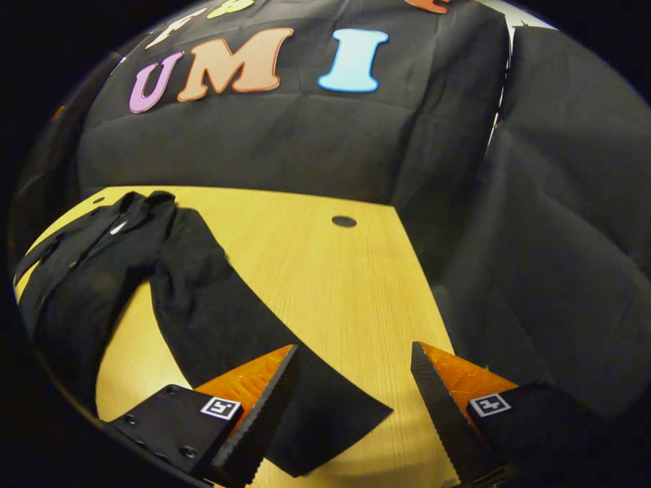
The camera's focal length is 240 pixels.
Using depth, how far is the wooden table near (342, 283) from pixel (378, 261) in inches?
=> 3.8 in
Work out whether pixel (334, 355) or the wooden table near (342, 283) is the more distant one.
=> the wooden table near (342, 283)
Tell me how much more distant pixel (316, 185) is than pixel (378, 261). I need it in inches.
=> 11.1 in
